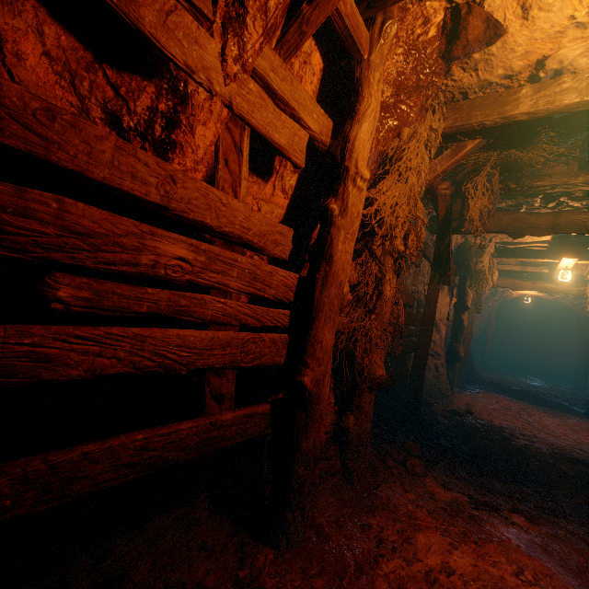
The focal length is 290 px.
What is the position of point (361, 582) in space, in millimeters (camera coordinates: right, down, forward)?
(479, 2066, 2115)

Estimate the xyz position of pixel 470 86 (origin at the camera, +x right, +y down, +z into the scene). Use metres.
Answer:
(1.97, -2.33, 3.29)

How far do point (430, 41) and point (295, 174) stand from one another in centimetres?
191

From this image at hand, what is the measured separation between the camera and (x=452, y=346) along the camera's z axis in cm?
819

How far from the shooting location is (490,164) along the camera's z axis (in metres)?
3.92

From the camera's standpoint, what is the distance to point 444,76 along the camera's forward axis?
3076mm

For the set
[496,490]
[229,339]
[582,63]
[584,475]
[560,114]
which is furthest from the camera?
[584,475]

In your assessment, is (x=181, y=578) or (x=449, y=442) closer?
(x=181, y=578)

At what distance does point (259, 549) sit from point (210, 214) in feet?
8.01

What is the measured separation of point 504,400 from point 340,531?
28.5ft

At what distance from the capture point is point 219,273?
173cm

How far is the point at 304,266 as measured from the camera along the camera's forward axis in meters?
2.87

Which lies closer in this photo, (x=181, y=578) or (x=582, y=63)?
(x=181, y=578)

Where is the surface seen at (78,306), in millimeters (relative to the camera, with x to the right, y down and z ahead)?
(-883, 51, 1205)

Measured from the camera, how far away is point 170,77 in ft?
4.83

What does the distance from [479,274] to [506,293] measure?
9780 mm

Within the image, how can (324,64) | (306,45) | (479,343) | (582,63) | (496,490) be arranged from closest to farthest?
(306,45), (324,64), (582,63), (496,490), (479,343)

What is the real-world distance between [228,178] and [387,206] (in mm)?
1896

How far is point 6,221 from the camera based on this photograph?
3.29 ft

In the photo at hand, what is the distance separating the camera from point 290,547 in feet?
7.39

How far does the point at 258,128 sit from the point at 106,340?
4.82 feet

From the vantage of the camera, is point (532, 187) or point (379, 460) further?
point (532, 187)

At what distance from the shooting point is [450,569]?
7.19 feet
